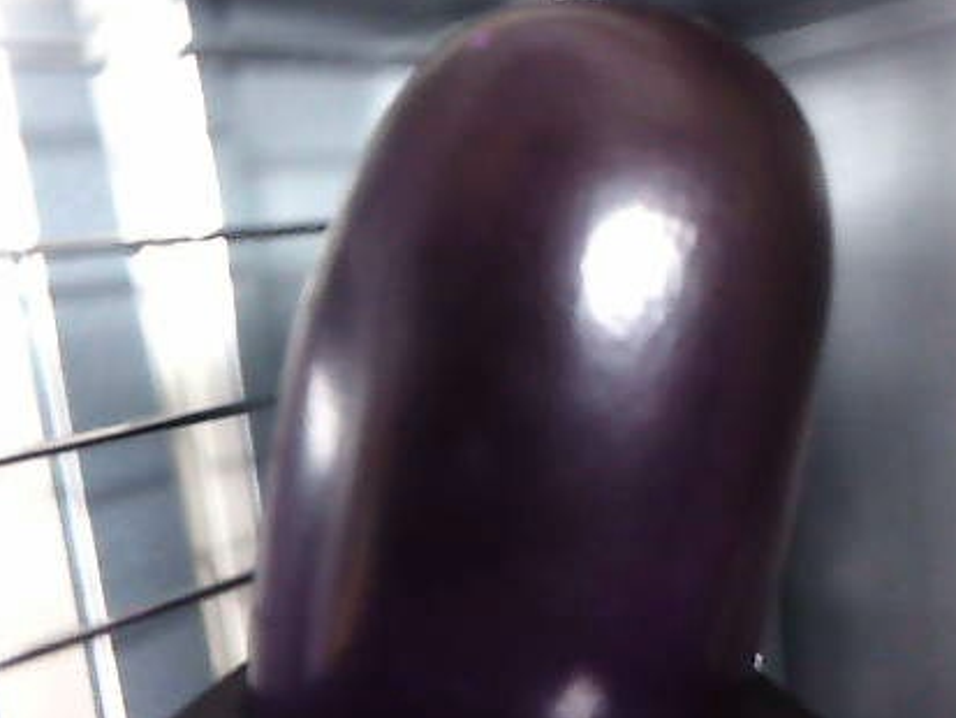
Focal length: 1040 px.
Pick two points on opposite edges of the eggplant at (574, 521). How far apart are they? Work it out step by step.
Actual size ≈ 4.8 cm
Opposite edges: (272, 460), (773, 562)
Size in pixels = √((773 − 272)² + (562 − 460)²) = 511 px
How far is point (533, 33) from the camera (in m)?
0.090
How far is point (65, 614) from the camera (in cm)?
20.2
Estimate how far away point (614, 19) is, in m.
0.091
